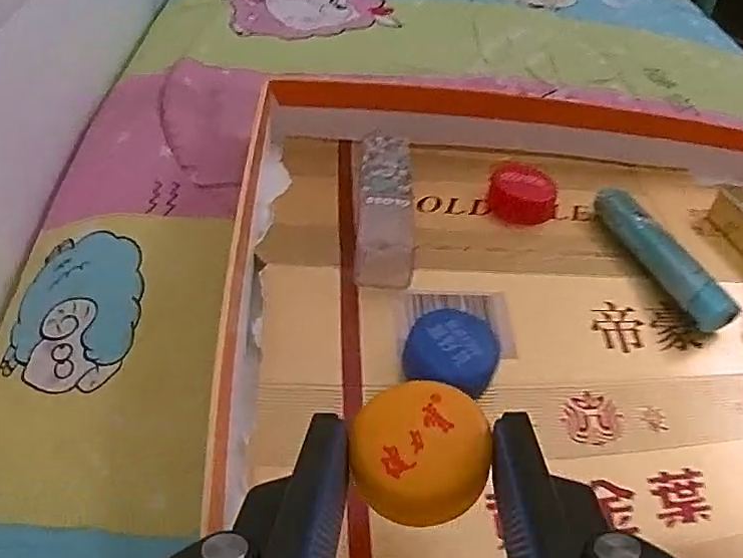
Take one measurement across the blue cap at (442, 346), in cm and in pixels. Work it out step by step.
True size ≈ 2.9 cm
Endpoints: (407, 337), (497, 362)
Size in pixels = sqrt((497 - 407)^2 + (362 - 337)^2) = 93 px
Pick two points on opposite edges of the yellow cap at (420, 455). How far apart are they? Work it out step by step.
True size ≈ 3.0 cm
Endpoints: (420, 381), (420, 526)
Size in pixels = 526 - 381 = 145 px
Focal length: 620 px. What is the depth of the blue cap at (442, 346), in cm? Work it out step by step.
Distance = focal length * true size / size in pixels = 620 * 2.9 / 93 = 19.3 cm
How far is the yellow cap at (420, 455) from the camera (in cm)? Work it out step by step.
Distance = focal length * true size / size in pixels = 620 * 3.0 / 145 = 12.8 cm
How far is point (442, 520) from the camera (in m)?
0.120
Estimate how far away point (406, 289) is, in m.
0.218
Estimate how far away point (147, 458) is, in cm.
16.5
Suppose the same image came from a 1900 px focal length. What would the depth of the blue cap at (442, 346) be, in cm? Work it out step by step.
Distance = focal length * true size / size in pixels = 1900 * 2.9 / 93 = 59.2 cm
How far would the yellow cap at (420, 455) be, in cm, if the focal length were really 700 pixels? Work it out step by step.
Distance = focal length * true size / size in pixels = 700 * 3.0 / 145 = 14.5 cm
